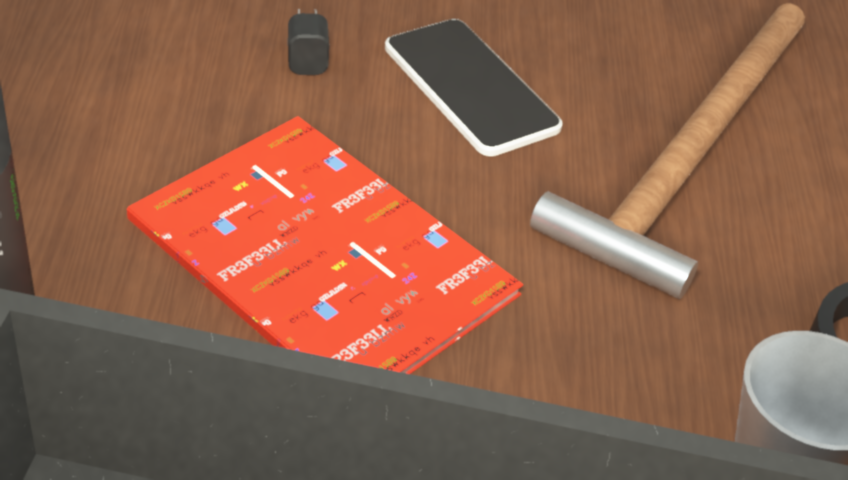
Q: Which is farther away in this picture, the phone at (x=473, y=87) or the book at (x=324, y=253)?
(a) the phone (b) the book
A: a
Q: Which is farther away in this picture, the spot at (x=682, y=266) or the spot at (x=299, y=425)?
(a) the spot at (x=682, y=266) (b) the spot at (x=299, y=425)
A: a
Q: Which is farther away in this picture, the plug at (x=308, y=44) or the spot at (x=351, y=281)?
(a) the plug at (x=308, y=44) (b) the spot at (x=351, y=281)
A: a
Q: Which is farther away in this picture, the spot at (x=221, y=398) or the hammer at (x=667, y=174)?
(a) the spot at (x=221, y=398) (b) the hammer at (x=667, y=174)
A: b
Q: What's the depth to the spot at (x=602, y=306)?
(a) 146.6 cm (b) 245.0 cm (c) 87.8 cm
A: c
